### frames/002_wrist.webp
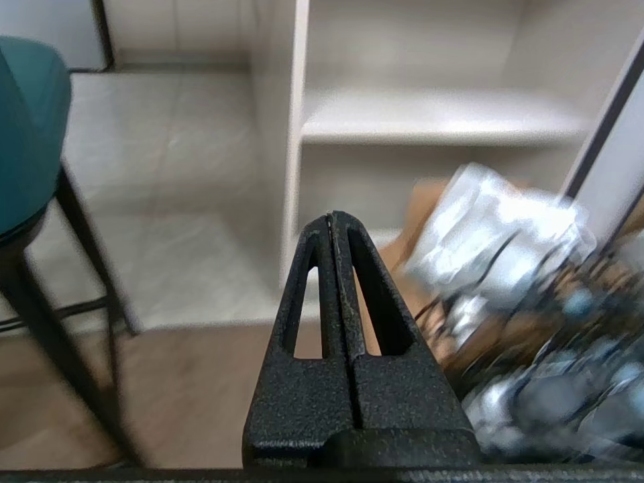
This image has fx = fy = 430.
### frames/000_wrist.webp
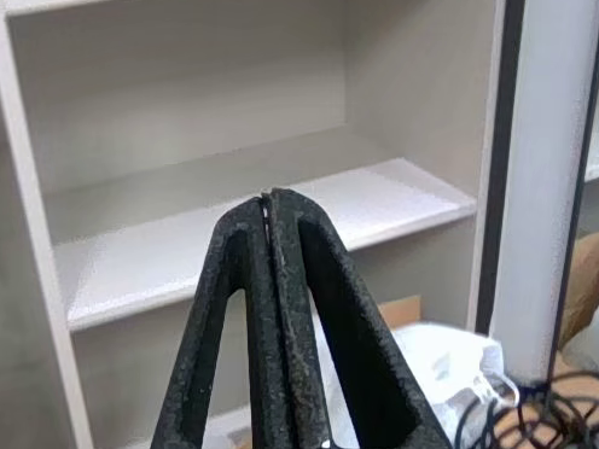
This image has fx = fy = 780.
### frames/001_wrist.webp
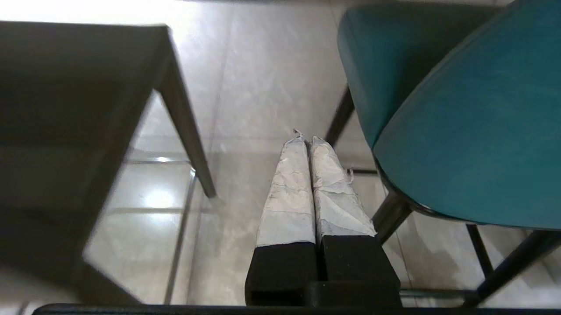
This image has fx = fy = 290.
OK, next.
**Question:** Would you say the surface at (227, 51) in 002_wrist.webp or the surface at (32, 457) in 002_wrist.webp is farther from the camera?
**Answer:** the surface at (227, 51) in 002_wrist.webp

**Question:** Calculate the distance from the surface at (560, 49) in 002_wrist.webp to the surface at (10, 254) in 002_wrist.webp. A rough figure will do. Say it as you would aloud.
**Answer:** forty inches

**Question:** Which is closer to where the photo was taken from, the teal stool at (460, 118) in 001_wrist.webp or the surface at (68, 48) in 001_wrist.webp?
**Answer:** the teal stool at (460, 118) in 001_wrist.webp

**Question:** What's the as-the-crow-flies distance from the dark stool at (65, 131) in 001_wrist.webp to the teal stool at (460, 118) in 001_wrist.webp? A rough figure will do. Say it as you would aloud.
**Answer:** fifteen inches

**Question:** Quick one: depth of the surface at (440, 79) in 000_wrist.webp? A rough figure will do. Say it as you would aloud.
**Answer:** forty-two inches

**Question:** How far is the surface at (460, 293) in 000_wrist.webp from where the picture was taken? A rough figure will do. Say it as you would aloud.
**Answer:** forty-five inches

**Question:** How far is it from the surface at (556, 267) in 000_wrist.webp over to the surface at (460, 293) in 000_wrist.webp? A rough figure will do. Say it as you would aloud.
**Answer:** seven inches

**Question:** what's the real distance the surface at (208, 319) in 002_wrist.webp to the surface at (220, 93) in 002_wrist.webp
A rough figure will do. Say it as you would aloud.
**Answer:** fifty-four inches

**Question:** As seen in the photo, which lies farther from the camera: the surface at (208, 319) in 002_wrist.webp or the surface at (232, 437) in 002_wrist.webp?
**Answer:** the surface at (208, 319) in 002_wrist.webp

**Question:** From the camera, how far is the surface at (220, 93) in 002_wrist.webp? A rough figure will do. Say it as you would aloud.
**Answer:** seventy-nine inches

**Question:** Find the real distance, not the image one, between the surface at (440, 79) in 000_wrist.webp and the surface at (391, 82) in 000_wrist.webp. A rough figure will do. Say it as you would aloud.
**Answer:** five inches

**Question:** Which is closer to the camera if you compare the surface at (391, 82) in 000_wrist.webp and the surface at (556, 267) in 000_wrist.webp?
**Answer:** the surface at (556, 267) in 000_wrist.webp

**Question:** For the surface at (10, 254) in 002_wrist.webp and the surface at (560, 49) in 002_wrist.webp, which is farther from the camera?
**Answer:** the surface at (560, 49) in 002_wrist.webp

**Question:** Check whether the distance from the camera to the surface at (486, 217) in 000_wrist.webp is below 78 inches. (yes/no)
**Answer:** yes

